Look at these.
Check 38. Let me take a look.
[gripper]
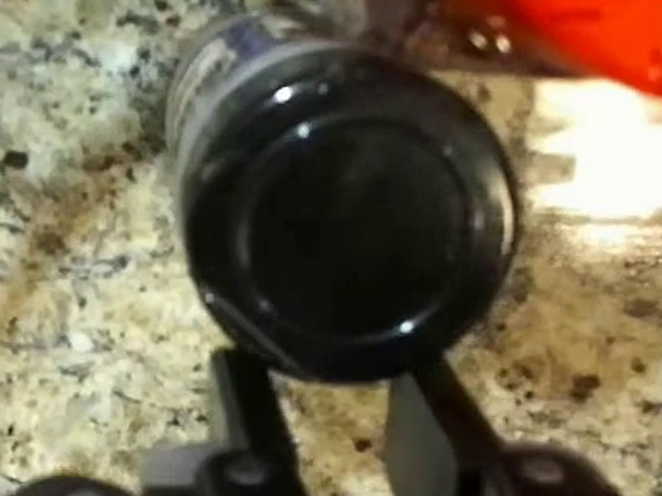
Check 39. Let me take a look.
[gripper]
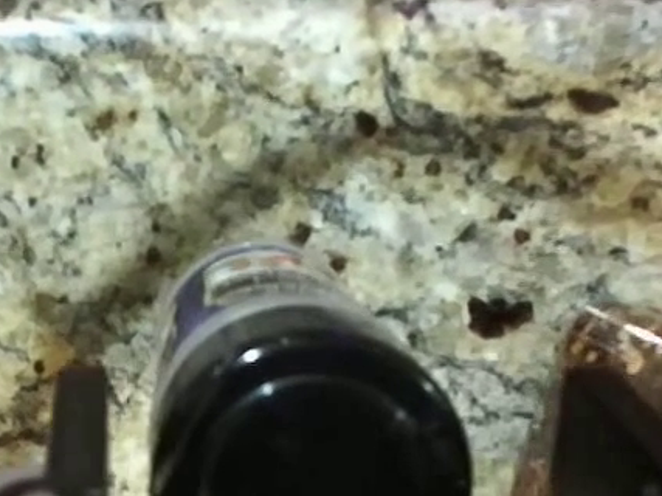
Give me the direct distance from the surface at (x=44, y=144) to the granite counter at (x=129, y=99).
0.8 inches
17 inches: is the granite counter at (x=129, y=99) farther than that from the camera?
no
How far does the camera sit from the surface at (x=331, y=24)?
10.1 inches
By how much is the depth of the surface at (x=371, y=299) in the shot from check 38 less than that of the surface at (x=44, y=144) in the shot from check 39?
3.7 inches
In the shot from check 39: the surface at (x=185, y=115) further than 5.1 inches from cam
yes
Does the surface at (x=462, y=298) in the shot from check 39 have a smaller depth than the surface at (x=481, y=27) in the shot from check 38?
no
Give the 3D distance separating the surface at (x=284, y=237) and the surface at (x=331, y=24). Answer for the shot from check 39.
1.9 inches
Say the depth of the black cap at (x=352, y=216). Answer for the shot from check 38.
6.0 inches
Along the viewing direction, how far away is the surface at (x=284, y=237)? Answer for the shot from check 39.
10.2 inches
